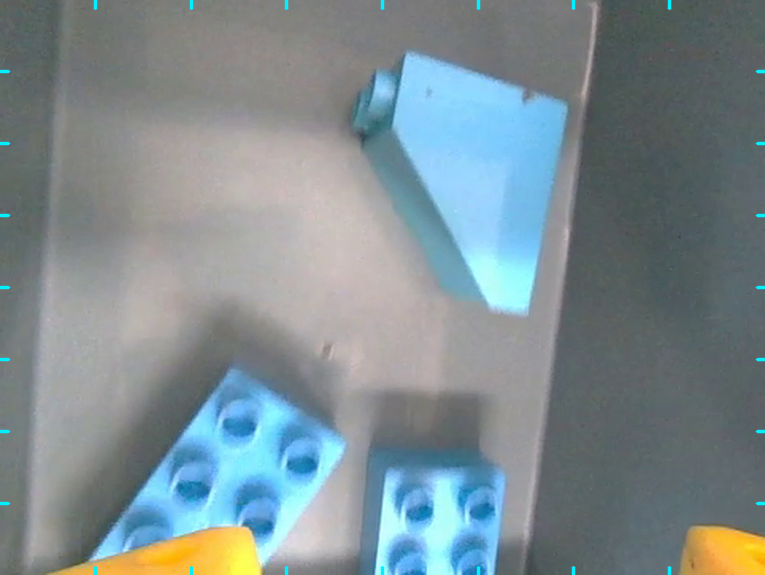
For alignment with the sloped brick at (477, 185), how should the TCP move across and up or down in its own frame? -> right: 0.1 inches; up: 1.6 inches
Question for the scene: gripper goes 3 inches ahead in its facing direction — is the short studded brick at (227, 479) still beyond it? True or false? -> false
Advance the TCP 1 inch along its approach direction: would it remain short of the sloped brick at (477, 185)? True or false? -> true
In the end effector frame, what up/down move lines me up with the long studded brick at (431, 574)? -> down: 1.9 inches
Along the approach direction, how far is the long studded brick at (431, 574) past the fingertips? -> 1.7 inches
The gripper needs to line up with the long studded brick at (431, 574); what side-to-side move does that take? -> left: 0.4 inches
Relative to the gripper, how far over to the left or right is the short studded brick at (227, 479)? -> left: 2.1 inches
